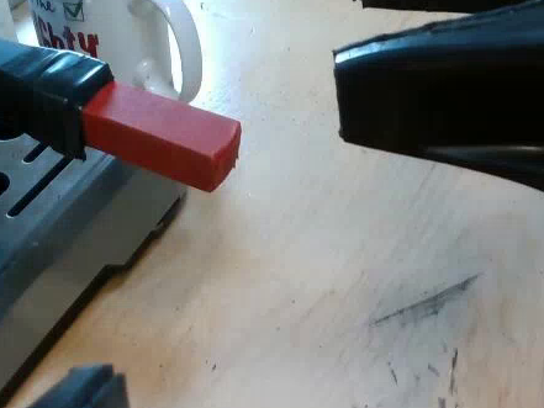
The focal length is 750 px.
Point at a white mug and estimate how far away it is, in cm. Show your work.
Location: (100, 0)
Edge pixels: (33, 17), (191, 17)
Apparent size = 191 - 33 = 158 px
Physical size ≈ 9.7 cm
Distance = focal length × physical size / apparent size = 750 × 9.7 / 158 = 46.0 cm
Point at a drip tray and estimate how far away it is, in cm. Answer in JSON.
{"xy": [22, 226], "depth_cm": 32.8}
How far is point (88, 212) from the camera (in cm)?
34.3
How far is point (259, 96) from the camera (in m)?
0.502
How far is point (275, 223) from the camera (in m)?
0.421
